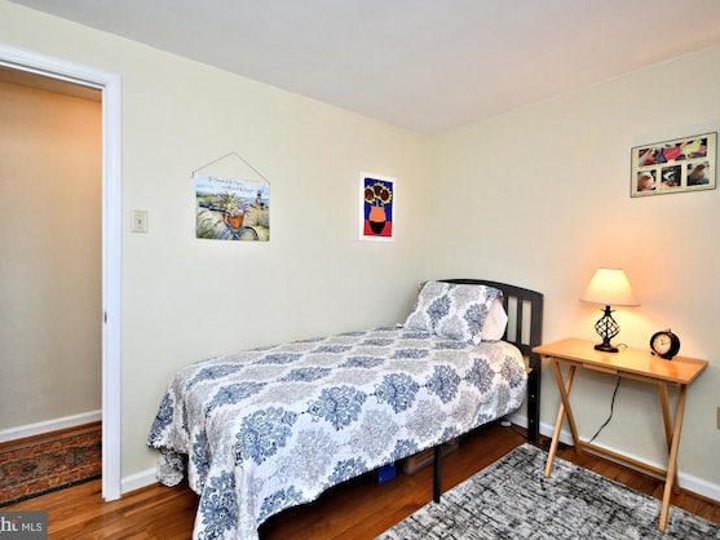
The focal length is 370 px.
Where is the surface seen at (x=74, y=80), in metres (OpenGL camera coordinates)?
(-1.41, 0.93, -1.89)

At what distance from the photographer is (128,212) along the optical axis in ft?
6.58

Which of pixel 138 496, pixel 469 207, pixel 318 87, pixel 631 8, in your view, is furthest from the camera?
pixel 469 207

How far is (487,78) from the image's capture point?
227 centimetres

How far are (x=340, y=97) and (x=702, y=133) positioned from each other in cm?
216

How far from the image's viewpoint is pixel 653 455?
2.11 m

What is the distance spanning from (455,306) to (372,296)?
734 millimetres

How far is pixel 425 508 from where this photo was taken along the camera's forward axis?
1843 millimetres

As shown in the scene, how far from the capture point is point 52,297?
2740 mm

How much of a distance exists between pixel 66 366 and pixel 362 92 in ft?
9.54

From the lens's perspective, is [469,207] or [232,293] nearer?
[232,293]

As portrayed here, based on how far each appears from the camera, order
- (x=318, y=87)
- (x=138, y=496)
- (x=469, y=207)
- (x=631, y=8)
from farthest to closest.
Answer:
(x=469, y=207), (x=318, y=87), (x=138, y=496), (x=631, y=8)

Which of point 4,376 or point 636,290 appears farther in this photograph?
point 4,376

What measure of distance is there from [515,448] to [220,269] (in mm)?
2237

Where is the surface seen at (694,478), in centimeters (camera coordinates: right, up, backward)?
(182, -113, -194)

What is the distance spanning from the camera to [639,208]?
2.17m

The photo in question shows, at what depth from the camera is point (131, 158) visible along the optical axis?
6.57ft

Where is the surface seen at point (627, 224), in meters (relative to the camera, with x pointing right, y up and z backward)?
(1.65, 0.28, -2.22)

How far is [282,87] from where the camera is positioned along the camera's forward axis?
8.12 ft

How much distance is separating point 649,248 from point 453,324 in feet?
4.15

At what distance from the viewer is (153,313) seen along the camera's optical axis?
6.86 ft

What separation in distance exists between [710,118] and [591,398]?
5.79ft
